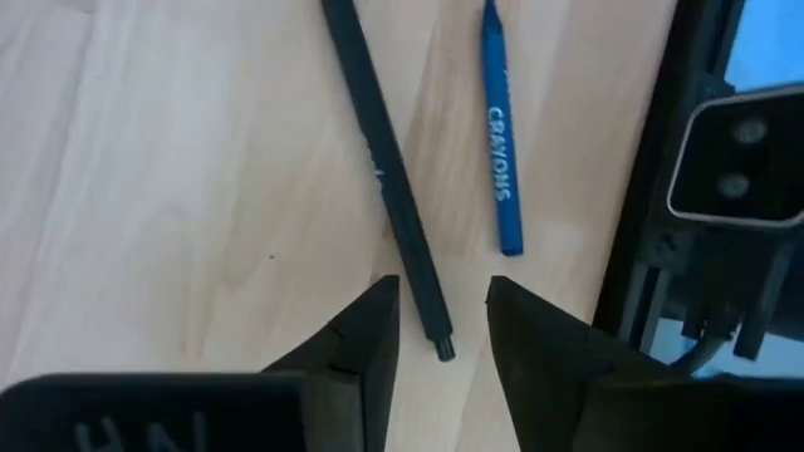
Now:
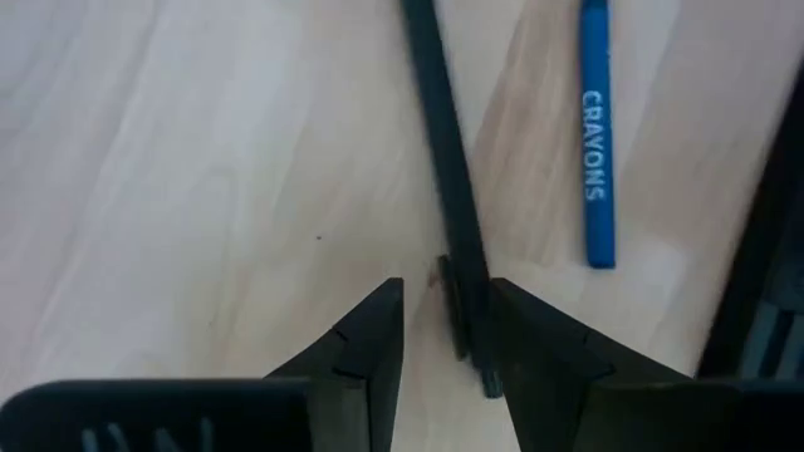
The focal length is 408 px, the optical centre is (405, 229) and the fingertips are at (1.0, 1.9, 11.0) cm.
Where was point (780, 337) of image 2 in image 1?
[651, 287]
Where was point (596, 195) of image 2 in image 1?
[504, 195]
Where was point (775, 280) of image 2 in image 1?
[644, 245]
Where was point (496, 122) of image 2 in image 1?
[418, 138]
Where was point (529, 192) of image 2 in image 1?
[450, 196]
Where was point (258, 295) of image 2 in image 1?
[224, 312]
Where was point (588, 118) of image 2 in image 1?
[493, 130]
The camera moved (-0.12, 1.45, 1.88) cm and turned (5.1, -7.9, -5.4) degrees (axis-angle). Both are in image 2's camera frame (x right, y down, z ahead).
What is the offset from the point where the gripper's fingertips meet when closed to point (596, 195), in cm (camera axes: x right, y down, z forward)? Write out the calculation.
Match in image 1: (504, 195)
Lens distortion: small
Without the rotation = (504, 195) rotated by (-5.1, 7.9, 5.4) degrees = (567, 243)
Disparity in y = 243 - 195 = 48 px
Pixels from centre = 243 - 229 = 14 px
Depth = (focal length * move down - pixels from centre * move ahead) / disparity = (408 * 1.45 - 14 * 1.88) / 48 = (591.6 - 26.32) / 48 = 565.28 / 48 = 11.8 cm
Right of the camera = (x - centre x) * depth / focal length = (596 - 405) * 11.8 / 408 = 5.5 cm
Down from the camera = (y - centre y) * depth / focal length = (195 - 229) * 11.8 / 408 = -1.0 cm
Offset = (right, down, depth) - fingertips = (5.5, -1.0, 11.8) - (1.0, 1.9, 11.0) = (4.5, -2.9, 0.8) cm
Is that point where the fingertips would close? no
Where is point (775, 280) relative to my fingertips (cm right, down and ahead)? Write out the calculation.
Match in image 1: (644, 245)
Lens distortion: small
Without the rotation = (644, 245) rotated by (-5.1, 7.9, 5.4) degrees = (725, 313)
Disparity in x = 725 - 775 = -50 px
Pixels from centre = 725 - 405 = 320 px
Depth = (focal length * move right - pixels from centre * move ahead) / disparity = (408 * (-0.12) - 320 * 1.88) / (-50) = (-48.96 - 601.6) / (-50) = -650.56 / (-50) = 13.0 cm
Right of the camera: about 12.0 cm
Down from the camera: about 1.6 cm
Offset = (right, down, depth) - fingertips = (12.0, 1.6, 13.0) - (1.0, 1.9, 11.0) = (11.0, -0.3, 2.0) cm
Is that point where the fingertips would close? no
